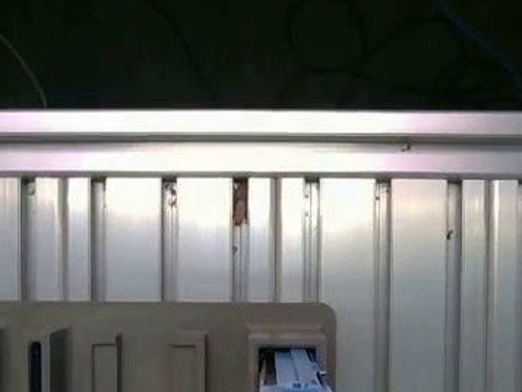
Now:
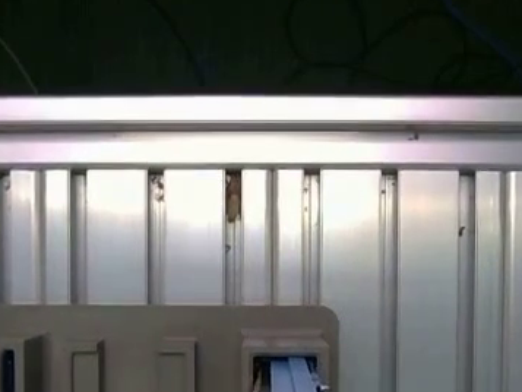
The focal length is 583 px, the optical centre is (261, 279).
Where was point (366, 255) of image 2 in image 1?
[361, 257]
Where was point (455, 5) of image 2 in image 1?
[453, 11]
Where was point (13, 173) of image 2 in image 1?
[38, 180]
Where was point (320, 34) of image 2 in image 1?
[321, 39]
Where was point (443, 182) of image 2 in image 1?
[433, 189]
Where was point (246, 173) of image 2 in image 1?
[252, 181]
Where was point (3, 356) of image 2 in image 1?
[31, 347]
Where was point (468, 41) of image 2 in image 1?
[466, 47]
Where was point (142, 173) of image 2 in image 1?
[157, 180]
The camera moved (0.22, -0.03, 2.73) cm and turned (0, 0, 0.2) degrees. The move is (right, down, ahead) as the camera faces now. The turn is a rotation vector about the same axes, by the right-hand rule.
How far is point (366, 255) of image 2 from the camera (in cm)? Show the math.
Same point in image 1: (361, 257)
Lens distortion: small
Corrected for the turn = (361, 257) rotated by (0, 0, -0.2) degrees = (361, 257)
Parallax in x = 361 - 366 = -5 px, too small to triangulate
Estimated depth ≈ 29.9 cm
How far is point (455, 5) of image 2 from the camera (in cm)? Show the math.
Same point in image 1: (453, 11)
Lens distortion: small
Corrected for the turn = (453, 11) rotated by (0, 0, -0.2) degrees = (452, 10)
Parallax in y = 10 - 5 = 5 px, too small to triangulate
Estimated depth ≈ 110.7 cm
